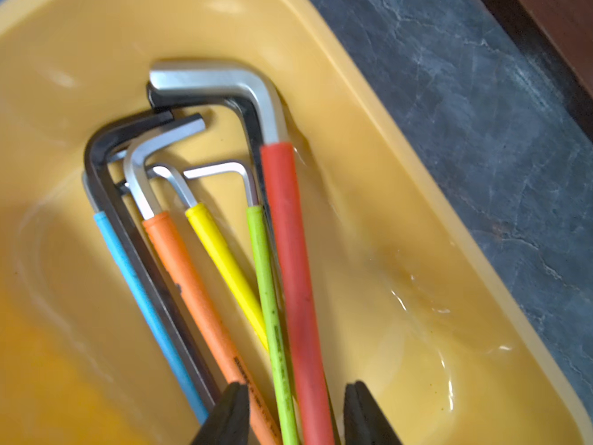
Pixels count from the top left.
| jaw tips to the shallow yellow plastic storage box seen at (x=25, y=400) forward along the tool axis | 0.008 metres. |
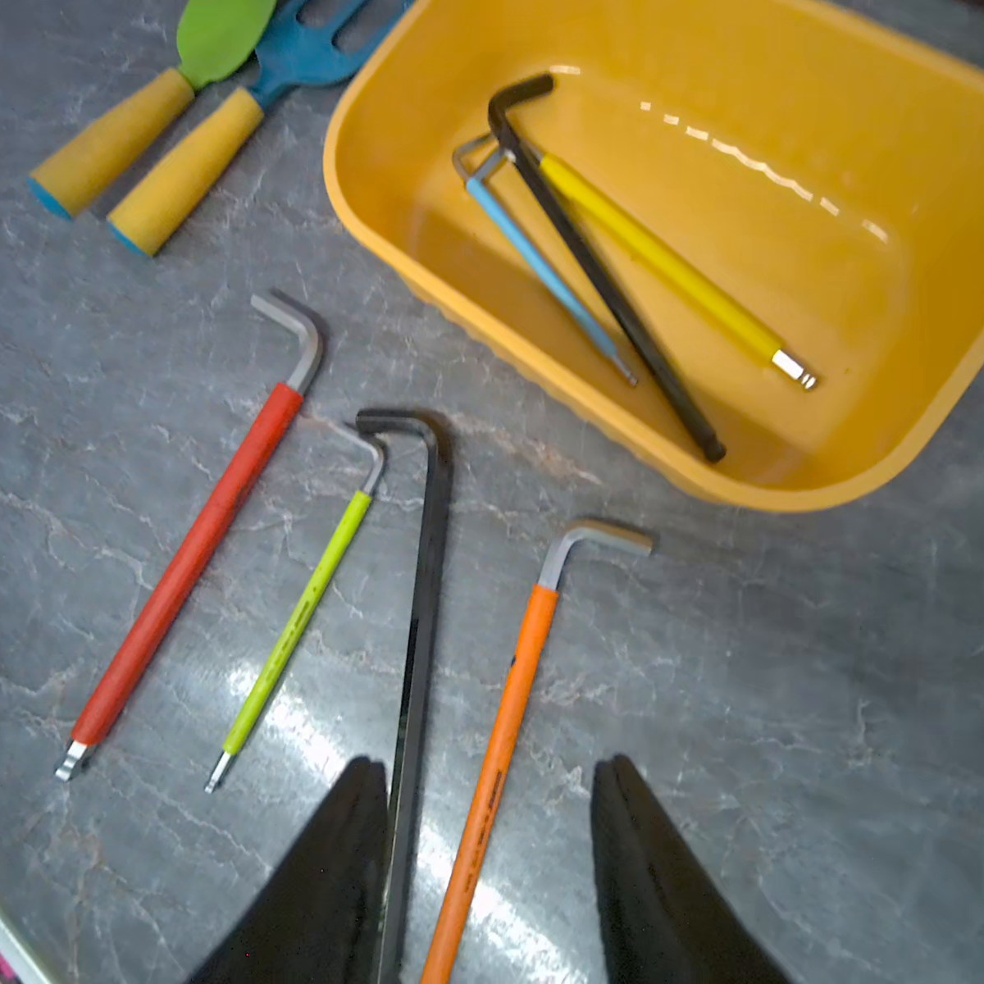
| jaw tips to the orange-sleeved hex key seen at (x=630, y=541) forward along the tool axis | 0.133 metres. |
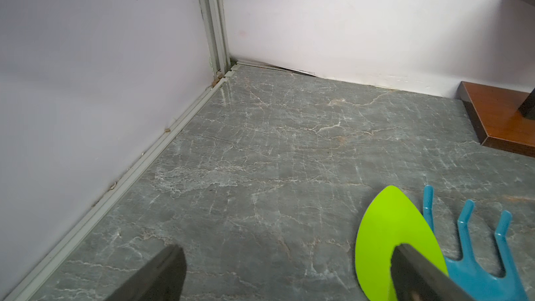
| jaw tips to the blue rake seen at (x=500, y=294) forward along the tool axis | 0.039 metres. |
